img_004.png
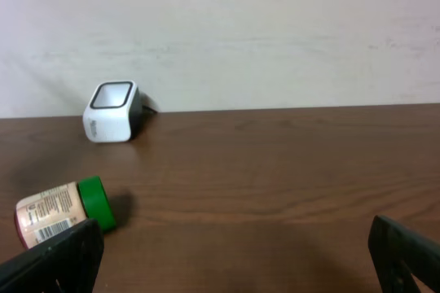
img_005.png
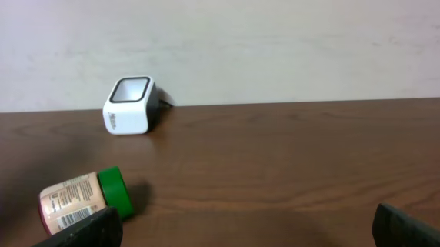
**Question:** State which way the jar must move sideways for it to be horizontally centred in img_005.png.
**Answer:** right

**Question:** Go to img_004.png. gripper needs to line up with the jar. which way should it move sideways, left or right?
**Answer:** left

